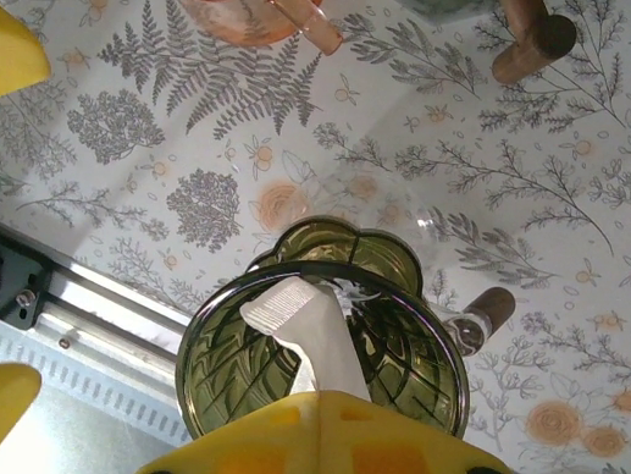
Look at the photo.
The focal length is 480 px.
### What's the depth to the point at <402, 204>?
33.4 centimetres, roughly.

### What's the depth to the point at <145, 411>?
42.0 centimetres, roughly.

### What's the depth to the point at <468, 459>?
6.5 centimetres, roughly.

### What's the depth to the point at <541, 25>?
21.0 centimetres, roughly.

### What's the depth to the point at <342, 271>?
15.4 centimetres, roughly.

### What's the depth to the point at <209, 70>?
32.7 centimetres, roughly.

